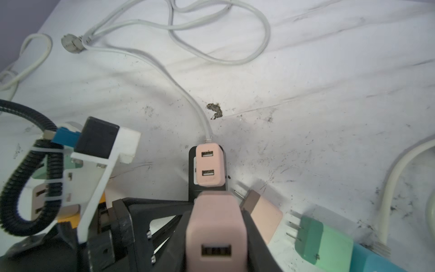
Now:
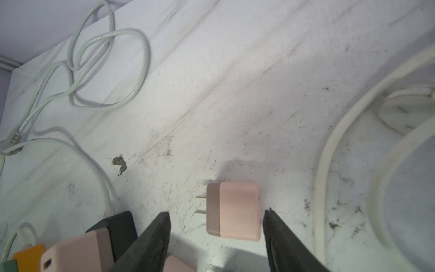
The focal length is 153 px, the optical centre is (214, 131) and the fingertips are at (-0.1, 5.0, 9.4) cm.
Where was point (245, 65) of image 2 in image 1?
[353, 85]
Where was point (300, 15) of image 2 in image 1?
[402, 71]
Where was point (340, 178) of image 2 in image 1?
[403, 181]
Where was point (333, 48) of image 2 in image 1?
[419, 103]
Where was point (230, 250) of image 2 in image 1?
[311, 204]
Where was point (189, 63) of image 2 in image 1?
[306, 62]
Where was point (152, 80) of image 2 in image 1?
[266, 59]
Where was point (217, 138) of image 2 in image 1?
[318, 125]
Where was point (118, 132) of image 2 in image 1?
[219, 85]
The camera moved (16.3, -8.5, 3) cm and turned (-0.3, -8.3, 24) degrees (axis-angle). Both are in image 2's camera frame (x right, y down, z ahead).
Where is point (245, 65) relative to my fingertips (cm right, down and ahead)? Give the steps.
Same point in image 1: (353, 85)
Lens distortion: small
Corrected for the turn = (353, 85) rotated by (0.3, 8.3, -24) degrees = (362, 12)
Disparity in x = 362 − 245 = 117 px
Pixels from centre = 362 − 214 = 148 px
Depth = (focal length × move right − pixels from centre × move ahead) ÷ disparity = (153 × 16.3 − 148 × 3) ÷ 117 = (2493.9 − 444) ÷ 117 = 2049.9 ÷ 117 = 17.5 cm
Right of the camera ≈ 3.5 cm
Down from the camera ≈ -7.1 cm
Offset = (right, down, depth) − fingertips = (3.5, -7.1, 17.5) − (-0.1, 5.0, 9.4) = (3.6, -12.1, 8.1) cm
Would closing now pinch that exact spot? no
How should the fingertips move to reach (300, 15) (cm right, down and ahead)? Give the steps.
Same point in image 1: (402, 71)
Lens distortion: small
Corrected for the turn = (402, 71) rotated by (0.3, 8.3, -24) degrees = (416, -34)
Disparity in x = 416 − 300 = 116 px
Pixels from centre = 416 − 214 = 202 px
Depth = (focal length × move right − pixels from centre × move ahead) ÷ disparity = (153 × 16.3 − 202 × 3) ÷ 116 = (2493.9 − 606) ÷ 116 = 1887.9 ÷ 116 = 16.3 cm
Right of the camera ≈ 9.2 cm
Down from the camera ≈ -11.6 cm
Offset = (right, down, depth) − fingertips = (9.2, -11.6, 16.3) − (-0.1, 5.0, 9.4) = (9.3, -16.6, 6.9) cm
Would closing now pinch that exact spot? no
